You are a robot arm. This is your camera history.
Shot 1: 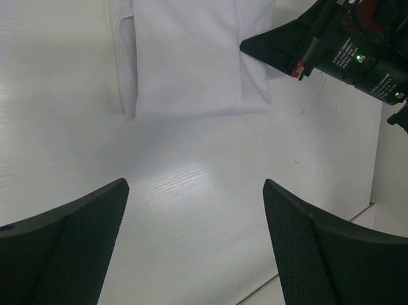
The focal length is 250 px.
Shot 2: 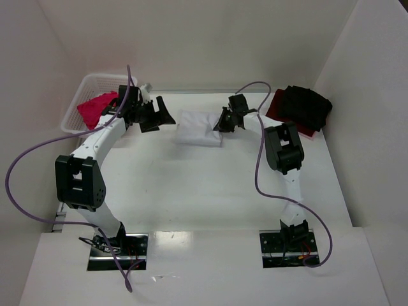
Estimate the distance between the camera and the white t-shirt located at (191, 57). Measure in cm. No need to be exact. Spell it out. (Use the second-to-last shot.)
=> Twenty-eight centimetres
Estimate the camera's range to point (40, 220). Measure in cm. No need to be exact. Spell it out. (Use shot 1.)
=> Eight centimetres
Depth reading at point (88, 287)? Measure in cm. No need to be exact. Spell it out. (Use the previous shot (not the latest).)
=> Ten centimetres
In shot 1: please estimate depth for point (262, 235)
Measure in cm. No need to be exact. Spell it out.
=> Forty-eight centimetres
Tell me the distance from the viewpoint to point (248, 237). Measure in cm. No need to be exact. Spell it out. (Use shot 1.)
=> Forty-five centimetres
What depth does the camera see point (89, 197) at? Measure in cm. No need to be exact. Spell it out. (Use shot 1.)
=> Eleven centimetres
